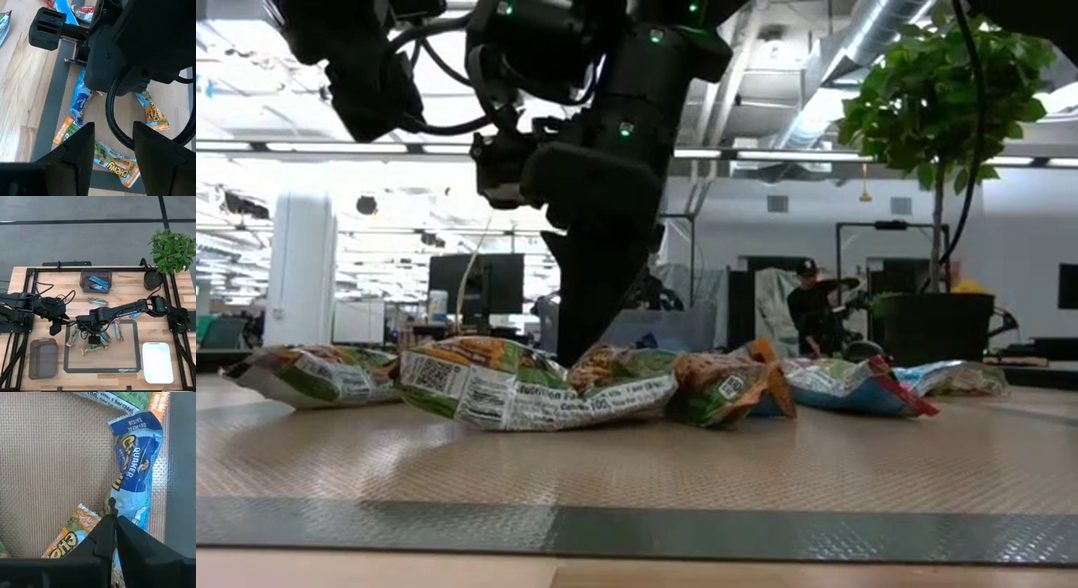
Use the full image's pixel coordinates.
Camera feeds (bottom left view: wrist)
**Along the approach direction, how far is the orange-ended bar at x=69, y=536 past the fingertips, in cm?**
0.8 centimeters from the fingertips.

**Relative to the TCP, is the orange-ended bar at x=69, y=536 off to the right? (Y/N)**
N

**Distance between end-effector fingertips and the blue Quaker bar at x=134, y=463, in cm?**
I estimate 3.7 centimeters.

